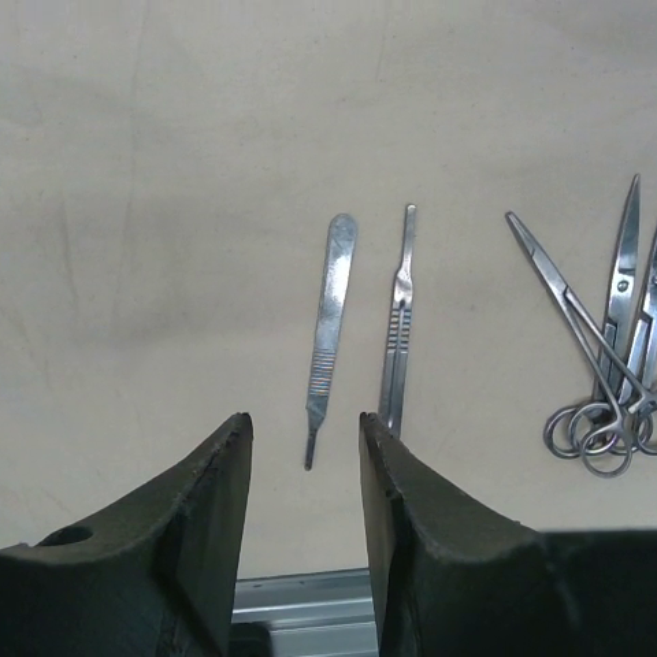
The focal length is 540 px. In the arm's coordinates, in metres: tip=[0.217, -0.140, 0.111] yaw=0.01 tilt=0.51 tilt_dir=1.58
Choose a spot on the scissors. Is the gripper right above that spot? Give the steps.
Scissors: at (623, 404)
Going straight down, the gripper lands at: (314, 317)
Error right in the picture ≈ 0.149 m
Error up in the picture ≈ -0.042 m
Picture right, in the arm's axes = (cos(yaw), sin(yaw)) = (cos(0.01), sin(0.01)) = (1.000, 0.010)
Picture up, in the arm's axes = (-sin(yaw), cos(yaw)) = (-0.010, 1.000)
Move = error right × picture right + error up × picture up = 0.149 × (1.000, 0.010) + (-0.042) × (-0.010, 1.000) = (0.149, -0.041) m
New position = tip + move = (0.217, -0.140) + (0.149, -0.041) = (0.366, -0.181) m
Distance to move = √(0.149² + (-0.041)²) = 0.155 m
Lined up (within 0.02 m)? 0.155 ≥ 0.02, so no
